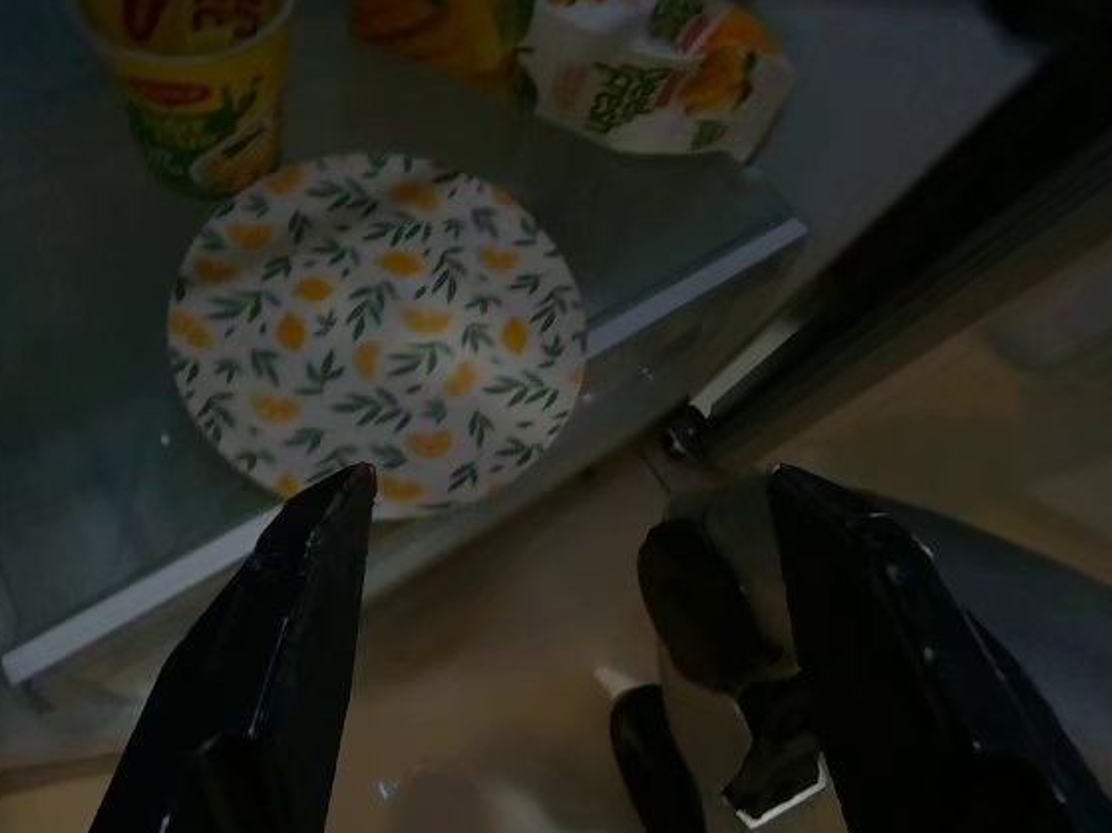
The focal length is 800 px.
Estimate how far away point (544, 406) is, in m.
0.283
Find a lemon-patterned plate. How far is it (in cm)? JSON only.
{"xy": [376, 311], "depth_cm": 28.0}
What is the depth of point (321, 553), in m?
0.083
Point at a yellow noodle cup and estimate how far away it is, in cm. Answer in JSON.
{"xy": [203, 86], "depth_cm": 21.7}
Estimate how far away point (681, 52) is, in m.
0.284
